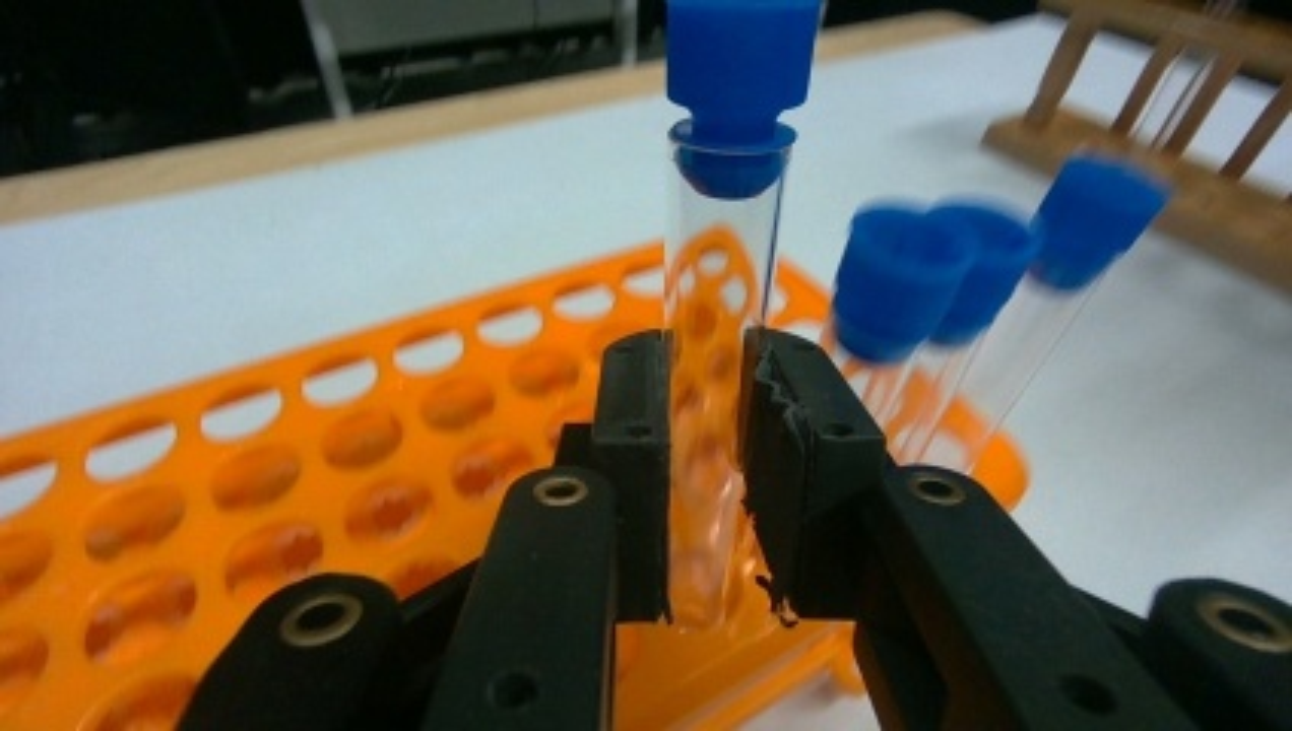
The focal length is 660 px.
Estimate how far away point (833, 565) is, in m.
0.07
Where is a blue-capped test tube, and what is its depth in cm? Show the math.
Pixel: (909, 254)
Endpoints: (835, 284), (930, 331)
Size in the image = sqrt((930 - 835)^2 + (331 - 284)^2) = 106 px
Physical size: about 1.4 cm
Depth = focal length * physical size / size in the image = 660 * 1.4 / 106 = 8.7 cm
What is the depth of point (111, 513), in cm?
13.5
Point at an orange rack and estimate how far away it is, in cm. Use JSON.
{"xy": [330, 461], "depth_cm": 14.6}
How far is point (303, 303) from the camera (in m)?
0.26
